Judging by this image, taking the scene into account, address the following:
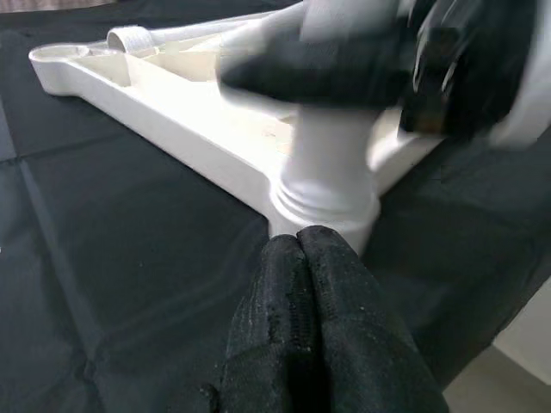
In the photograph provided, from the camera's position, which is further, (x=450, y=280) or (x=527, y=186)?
(x=527, y=186)

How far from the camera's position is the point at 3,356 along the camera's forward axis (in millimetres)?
157

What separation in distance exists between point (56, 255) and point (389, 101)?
0.660 feet

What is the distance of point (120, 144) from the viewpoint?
1.009 feet

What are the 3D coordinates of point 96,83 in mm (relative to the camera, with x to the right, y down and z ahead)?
(-171, -114, 324)

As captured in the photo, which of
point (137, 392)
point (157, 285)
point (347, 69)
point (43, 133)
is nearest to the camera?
point (347, 69)

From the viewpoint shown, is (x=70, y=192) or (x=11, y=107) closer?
(x=70, y=192)

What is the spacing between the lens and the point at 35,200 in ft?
0.800

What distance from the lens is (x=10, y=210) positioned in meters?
0.234

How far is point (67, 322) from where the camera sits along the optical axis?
0.172 metres

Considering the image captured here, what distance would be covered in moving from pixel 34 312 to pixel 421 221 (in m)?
0.237

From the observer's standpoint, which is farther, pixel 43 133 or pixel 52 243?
pixel 43 133

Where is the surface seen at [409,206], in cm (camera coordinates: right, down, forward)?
(9.4, 0.1, 25.5)

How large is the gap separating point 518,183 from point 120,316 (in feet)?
1.022

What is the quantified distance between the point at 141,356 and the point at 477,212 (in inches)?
9.41

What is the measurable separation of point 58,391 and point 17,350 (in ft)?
0.105

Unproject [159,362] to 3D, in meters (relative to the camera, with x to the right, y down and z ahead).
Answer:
(-0.055, 0.072, 0.159)

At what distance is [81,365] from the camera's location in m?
0.155

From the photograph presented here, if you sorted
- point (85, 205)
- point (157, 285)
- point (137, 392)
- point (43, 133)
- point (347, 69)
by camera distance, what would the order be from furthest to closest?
point (43, 133) > point (85, 205) > point (157, 285) > point (137, 392) > point (347, 69)

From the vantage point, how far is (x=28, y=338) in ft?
0.538

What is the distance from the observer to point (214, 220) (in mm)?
236

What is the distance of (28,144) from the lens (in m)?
0.303
